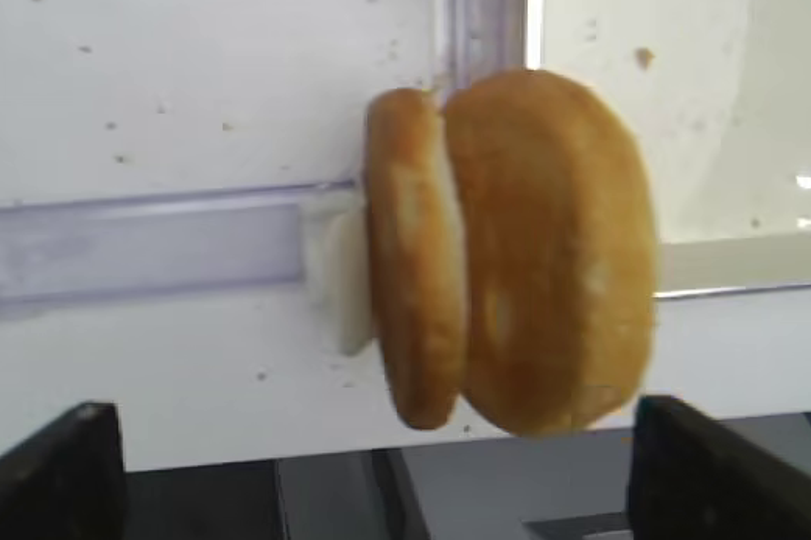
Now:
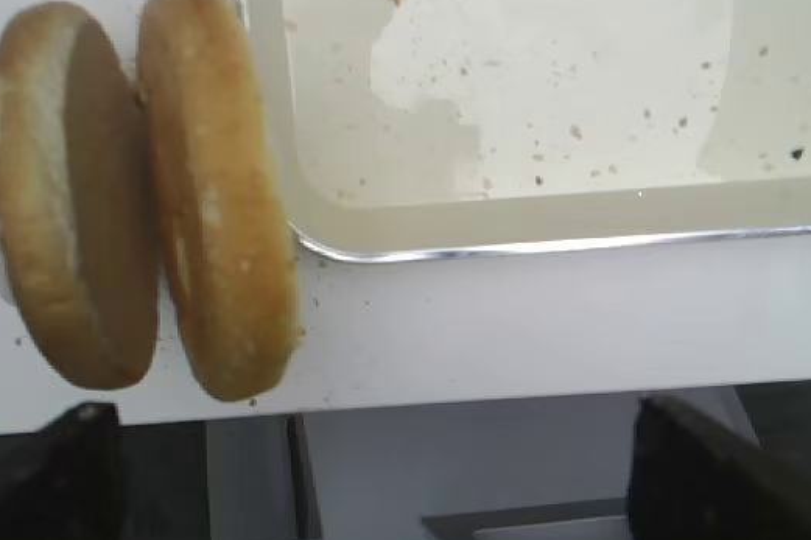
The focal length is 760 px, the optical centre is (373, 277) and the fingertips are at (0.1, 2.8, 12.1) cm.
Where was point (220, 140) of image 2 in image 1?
[614, 223]
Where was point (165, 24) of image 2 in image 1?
[547, 117]
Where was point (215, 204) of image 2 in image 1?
[602, 276]
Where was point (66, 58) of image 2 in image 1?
[445, 146]
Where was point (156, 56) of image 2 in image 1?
[504, 140]
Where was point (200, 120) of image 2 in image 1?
[596, 205]
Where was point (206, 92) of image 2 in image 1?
[603, 181]
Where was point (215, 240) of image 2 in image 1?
[596, 307]
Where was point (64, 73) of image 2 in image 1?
[448, 161]
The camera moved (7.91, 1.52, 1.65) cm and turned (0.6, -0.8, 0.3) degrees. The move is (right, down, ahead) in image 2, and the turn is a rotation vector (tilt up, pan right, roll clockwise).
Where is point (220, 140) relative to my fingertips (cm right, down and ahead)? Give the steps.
In image 1: (614, 223)
Lens distortion: small
Without the rotation = (614, 223) rotated by (-0.6, 0.8, -0.3) degrees = (625, 229)
Disparity in x = 625 − 220 = 405 px
Pixels from centre = 625 − 373 = 252 px
Depth = (focal length × move right − pixels from centre × move ahead) ÷ disparity = (760 × 7.91 − 252 × 1.65) ÷ 405 = (6011.6 − 415.8) ÷ 405 = 5595.8 ÷ 405 = 13.8 cm
Right of the camera = (x − centre x) × depth ÷ focal length = (220 − 373) × 13.8 ÷ 760 = -2.8 cm
Down from the camera = (y − centre y) × depth ÷ focal length = (140 − 277) × 13.8 ÷ 760 = -2.5 cm
Offset = (right, down, depth) − fingertips = (-2.8, -2.5, 13.8) − (0.1, 2.8, 12.1) = (-2.9, -5.3, 1.7) cm
Is that point where the fingertips would close? no
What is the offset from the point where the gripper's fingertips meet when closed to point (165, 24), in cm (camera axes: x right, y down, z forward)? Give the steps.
In image 1: (547, 117)
Lens distortion: small
Without the rotation = (547, 117) rotated by (-0.6, 0.8, -0.3) degrees = (557, 124)
Disparity in x = 557 − 165 = 392 px
Pixels from centre = 557 − 373 = 184 px
Depth = (focal length × move right − pixels from centre × move ahead) ÷ disparity = (760 × 7.91 − 184 × 1.65) ÷ 392 = (6011.6 − 303.6) ÷ 392 = 5708 ÷ 392 = 14.6 cm
Right of the camera = (x − centre x) × depth ÷ focal length = (165 − 373) × 14.6 ÷ 760 = -4.0 cm
Down from the camera = (y − centre y) × depth ÷ focal length = (24 − 277) × 14.6 ÷ 760 = -4.9 cm
Offset = (right, down, depth) − fingertips = (-4.0, -4.9, 14.6) − (0.1, 2.8, 12.1) = (-4.1, -7.7, 2.5) cm
Is that point where the fingertips would close? no
